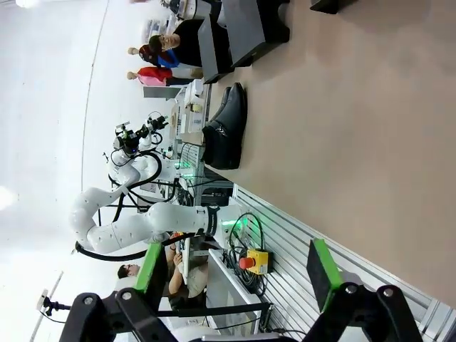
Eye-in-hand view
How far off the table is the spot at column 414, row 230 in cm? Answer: roughly 0.0 centimetres
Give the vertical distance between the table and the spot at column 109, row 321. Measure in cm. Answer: roughly 29.9 centimetres
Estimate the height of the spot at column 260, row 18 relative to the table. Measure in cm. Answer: roughly 7.6 centimetres
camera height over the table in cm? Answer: roughly 28.1 centimetres
